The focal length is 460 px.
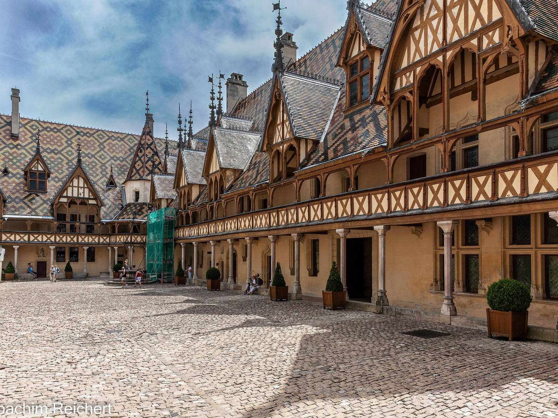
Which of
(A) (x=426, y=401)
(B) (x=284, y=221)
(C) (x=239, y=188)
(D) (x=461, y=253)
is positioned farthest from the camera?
(C) (x=239, y=188)

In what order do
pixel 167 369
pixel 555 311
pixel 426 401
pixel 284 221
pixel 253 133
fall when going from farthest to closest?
pixel 253 133 > pixel 284 221 > pixel 555 311 > pixel 167 369 > pixel 426 401

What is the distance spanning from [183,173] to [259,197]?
464 inches

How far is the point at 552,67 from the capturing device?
11161 mm

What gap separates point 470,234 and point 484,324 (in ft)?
12.6

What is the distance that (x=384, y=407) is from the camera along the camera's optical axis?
5975 millimetres

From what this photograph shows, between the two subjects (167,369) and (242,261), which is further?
(242,261)

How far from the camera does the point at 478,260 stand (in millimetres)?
14449

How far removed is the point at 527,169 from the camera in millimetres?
10497

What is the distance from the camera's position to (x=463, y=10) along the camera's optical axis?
13.1m

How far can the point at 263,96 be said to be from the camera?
113 ft

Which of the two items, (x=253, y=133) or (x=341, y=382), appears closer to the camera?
(x=341, y=382)

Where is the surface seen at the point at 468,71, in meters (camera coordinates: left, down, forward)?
(-6.03, -4.38, 14.66)

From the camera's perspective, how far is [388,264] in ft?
57.9

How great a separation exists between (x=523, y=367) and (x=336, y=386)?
133 inches

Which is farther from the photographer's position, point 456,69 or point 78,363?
point 456,69

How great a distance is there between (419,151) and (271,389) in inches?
463

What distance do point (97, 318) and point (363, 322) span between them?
27.4 feet

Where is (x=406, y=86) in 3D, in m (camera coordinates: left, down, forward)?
(-4.12, -3.97, 14.90)

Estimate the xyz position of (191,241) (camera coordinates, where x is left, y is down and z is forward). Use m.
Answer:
(6.36, 2.37, 33.76)

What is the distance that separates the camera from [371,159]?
15888 millimetres

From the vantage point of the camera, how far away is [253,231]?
23.5 meters

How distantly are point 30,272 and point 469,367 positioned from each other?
4199 centimetres
